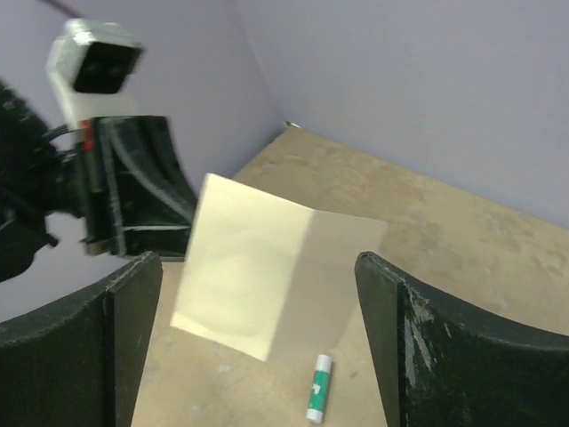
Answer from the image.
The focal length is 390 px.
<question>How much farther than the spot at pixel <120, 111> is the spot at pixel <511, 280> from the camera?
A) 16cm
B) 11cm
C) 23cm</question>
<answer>C</answer>
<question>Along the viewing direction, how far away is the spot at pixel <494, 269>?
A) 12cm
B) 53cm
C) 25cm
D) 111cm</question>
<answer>B</answer>
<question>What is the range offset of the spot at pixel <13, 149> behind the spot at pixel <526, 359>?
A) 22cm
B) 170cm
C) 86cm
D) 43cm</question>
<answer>A</answer>
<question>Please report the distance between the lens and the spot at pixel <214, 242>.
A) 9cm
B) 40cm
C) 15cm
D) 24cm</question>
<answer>D</answer>
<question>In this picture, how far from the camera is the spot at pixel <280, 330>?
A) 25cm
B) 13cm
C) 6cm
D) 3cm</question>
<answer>A</answer>
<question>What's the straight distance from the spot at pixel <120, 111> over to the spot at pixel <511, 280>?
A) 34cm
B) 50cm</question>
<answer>B</answer>
